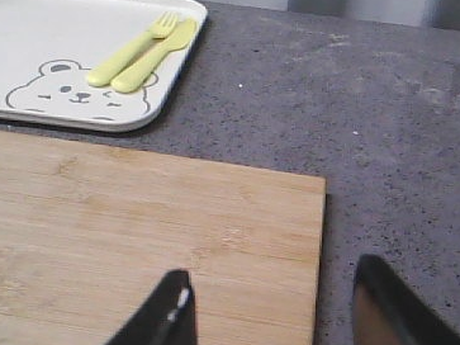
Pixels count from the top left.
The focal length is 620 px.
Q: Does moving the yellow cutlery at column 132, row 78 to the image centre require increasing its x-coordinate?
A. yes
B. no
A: A
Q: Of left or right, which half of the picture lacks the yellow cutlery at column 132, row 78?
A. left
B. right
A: B
